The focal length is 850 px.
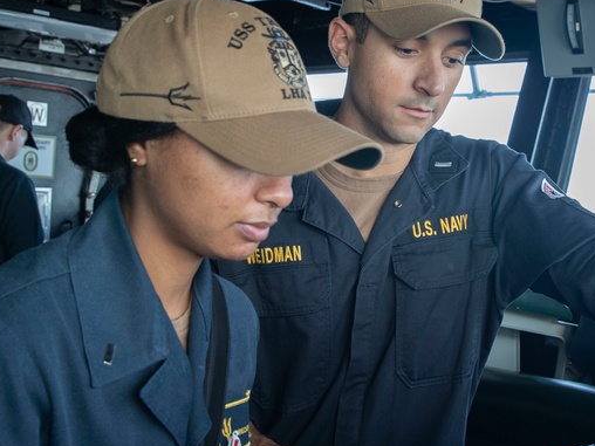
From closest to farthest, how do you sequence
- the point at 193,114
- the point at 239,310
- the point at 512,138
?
1. the point at 193,114
2. the point at 239,310
3. the point at 512,138

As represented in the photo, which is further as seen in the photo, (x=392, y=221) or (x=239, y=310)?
(x=392, y=221)

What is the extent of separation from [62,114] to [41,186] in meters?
0.48

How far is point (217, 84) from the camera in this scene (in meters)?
1.08

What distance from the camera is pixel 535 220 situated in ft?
5.49

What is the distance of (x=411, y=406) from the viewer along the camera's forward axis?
66.2 inches

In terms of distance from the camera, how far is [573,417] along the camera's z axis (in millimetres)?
2412

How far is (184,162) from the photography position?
112 centimetres

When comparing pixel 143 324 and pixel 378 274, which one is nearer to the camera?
pixel 143 324

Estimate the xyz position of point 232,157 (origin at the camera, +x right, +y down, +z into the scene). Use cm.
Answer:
(-8, -8, 107)

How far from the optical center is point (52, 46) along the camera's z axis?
5.27 metres

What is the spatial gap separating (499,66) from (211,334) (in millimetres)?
3545

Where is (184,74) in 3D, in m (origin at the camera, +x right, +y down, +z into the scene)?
(-0.14, -0.19, 1.08)

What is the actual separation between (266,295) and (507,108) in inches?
118

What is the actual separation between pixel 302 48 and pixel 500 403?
125 inches

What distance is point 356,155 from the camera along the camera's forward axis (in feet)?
4.18

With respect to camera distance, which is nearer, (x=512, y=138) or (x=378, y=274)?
(x=378, y=274)

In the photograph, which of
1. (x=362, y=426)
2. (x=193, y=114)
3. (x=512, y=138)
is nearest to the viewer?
(x=193, y=114)

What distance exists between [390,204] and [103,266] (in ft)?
2.46

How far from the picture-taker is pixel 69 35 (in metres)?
4.67

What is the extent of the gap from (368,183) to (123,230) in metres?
0.71

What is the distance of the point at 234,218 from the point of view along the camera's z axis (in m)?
1.13

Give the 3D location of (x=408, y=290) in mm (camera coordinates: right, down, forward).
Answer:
(221, 136, 1687)
